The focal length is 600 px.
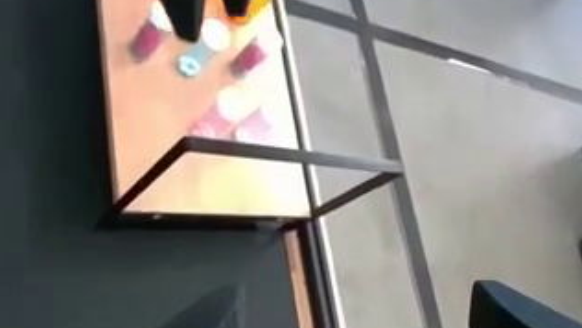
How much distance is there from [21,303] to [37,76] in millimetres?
203

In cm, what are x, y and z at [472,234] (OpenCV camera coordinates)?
(66.8, 26.1, 217.4)

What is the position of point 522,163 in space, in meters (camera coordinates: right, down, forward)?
(0.994, -0.003, 2.553)

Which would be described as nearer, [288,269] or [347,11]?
[288,269]

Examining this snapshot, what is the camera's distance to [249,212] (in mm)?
563

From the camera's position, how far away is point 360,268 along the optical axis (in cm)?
180.1

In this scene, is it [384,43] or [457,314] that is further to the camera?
[384,43]

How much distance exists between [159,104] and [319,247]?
0.22m

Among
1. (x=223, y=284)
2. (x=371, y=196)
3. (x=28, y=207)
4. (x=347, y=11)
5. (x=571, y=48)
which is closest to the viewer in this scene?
(x=28, y=207)

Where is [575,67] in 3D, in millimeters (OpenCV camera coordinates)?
(1521, -515, 3192)

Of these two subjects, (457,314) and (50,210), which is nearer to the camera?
(50,210)

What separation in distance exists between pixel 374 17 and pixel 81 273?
6.576 ft

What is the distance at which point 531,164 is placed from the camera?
2.58 meters

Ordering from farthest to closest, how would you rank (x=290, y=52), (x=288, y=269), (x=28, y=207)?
(x=290, y=52), (x=288, y=269), (x=28, y=207)

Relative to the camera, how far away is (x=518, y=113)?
8.807 feet

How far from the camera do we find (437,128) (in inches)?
90.48

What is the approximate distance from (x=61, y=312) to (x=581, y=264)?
2.52m

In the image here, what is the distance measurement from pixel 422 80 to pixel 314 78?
569 mm

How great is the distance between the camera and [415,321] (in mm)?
1846

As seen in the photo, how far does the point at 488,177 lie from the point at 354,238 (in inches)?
32.22

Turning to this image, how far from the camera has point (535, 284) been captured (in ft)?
7.47

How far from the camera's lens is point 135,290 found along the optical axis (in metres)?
0.52

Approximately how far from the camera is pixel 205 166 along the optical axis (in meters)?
0.56
